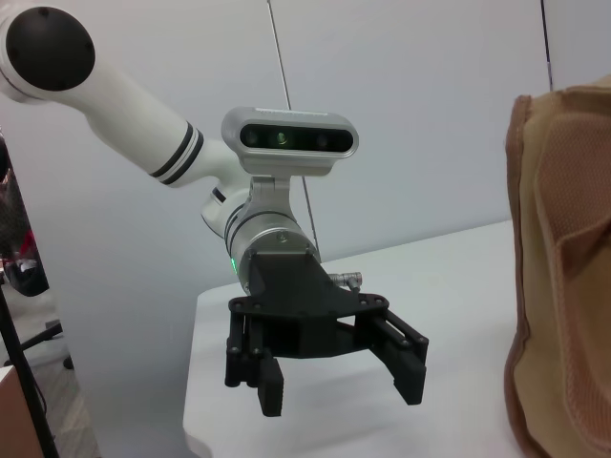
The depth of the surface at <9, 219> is 1561 mm.
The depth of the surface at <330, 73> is 842 mm.
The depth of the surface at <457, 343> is 525 mm.
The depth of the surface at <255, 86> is 828 mm.
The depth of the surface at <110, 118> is 472 mm.
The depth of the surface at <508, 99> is 894 mm.
